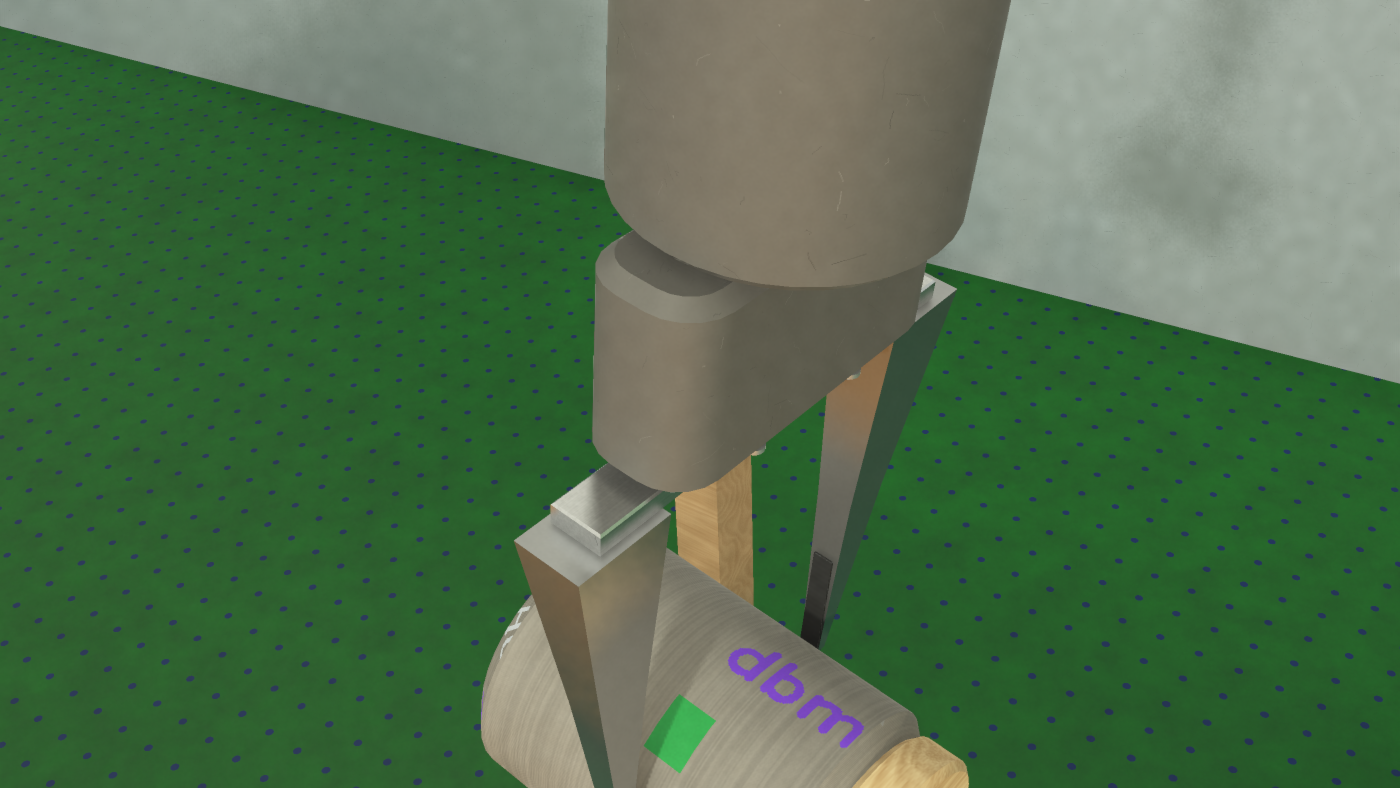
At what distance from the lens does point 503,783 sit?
5.625 feet

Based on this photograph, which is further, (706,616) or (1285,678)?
(1285,678)

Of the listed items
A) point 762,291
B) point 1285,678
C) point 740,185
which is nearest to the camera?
point 740,185

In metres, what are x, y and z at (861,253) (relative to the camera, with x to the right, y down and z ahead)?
(0.028, -0.025, 0.265)

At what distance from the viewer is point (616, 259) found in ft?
0.905

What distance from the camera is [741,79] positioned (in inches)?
9.58

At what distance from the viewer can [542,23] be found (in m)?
2.748

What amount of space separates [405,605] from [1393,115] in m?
1.489

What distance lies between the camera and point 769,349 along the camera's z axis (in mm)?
289

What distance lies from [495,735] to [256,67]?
3.043 metres

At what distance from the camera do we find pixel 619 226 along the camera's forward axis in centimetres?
273.1

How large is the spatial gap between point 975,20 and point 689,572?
0.706ft

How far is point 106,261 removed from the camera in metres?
2.692

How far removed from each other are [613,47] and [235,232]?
8.669ft

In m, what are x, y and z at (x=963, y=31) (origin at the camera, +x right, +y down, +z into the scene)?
(0.043, -0.059, 0.245)

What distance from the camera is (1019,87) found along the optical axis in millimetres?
2329

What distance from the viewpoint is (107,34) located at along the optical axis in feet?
11.203

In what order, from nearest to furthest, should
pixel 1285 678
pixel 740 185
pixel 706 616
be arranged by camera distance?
pixel 740 185 < pixel 706 616 < pixel 1285 678

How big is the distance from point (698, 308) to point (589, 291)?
2.300 m

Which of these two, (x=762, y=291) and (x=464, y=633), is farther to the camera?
(x=464, y=633)

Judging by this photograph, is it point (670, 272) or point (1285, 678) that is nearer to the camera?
point (670, 272)

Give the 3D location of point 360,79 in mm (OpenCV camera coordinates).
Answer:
(-691, -641, 3070)

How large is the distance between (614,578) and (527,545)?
0.061ft
